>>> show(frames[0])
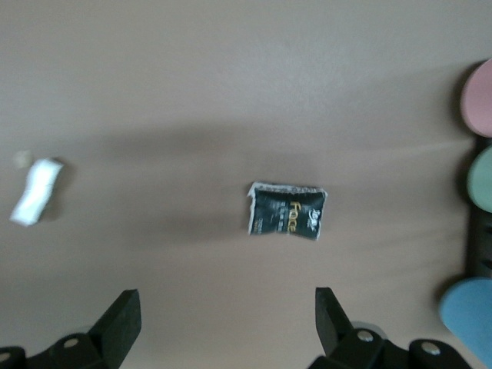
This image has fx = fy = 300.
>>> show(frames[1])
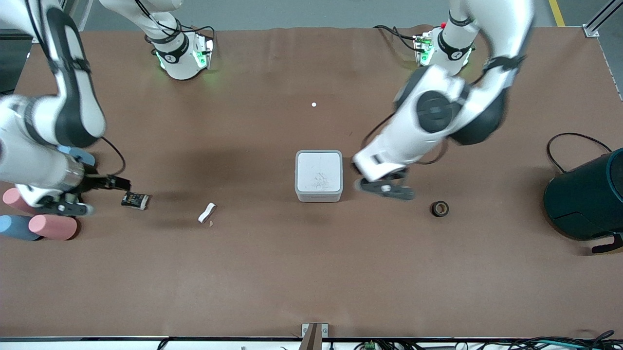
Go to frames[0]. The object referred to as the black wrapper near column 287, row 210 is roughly 77 millimetres long.
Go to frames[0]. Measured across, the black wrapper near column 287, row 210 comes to 53 millimetres.
